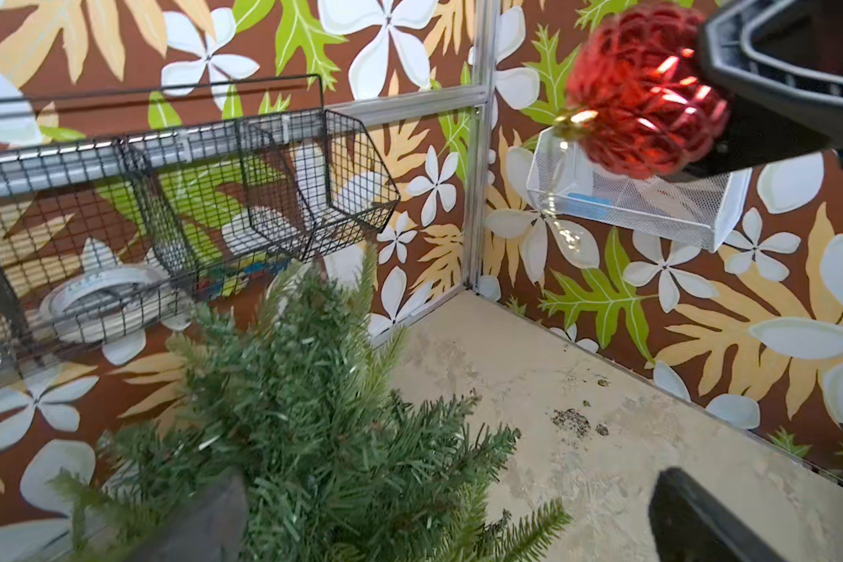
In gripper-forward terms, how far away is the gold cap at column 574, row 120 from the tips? 0.085 m
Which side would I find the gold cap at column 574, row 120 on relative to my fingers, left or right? right
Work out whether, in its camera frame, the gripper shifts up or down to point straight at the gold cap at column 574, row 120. up
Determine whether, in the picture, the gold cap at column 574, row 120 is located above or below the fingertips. above
